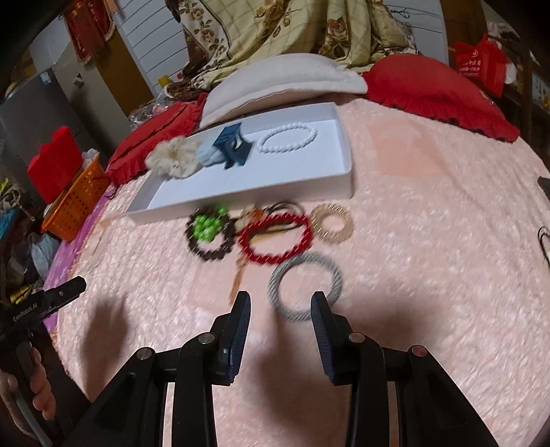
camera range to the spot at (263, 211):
221 mm
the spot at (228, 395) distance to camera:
130 mm
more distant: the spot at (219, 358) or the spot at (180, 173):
The spot at (180, 173)
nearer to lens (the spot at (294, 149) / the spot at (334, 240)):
The spot at (334, 240)
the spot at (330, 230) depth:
189 mm
